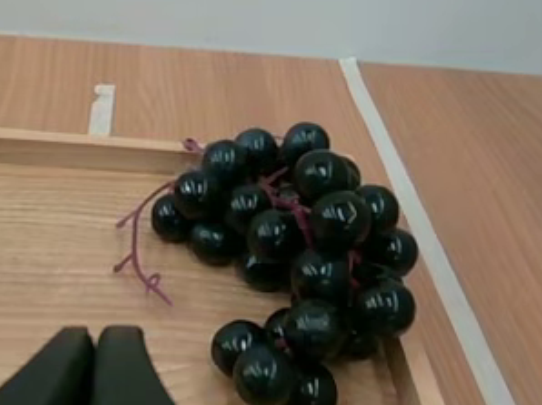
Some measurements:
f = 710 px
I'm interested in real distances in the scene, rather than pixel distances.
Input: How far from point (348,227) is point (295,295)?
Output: 0.033m
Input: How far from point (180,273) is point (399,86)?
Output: 0.246m
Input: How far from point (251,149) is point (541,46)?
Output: 0.293m
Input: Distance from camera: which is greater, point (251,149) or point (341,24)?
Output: point (341,24)
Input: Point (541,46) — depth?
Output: 0.512m
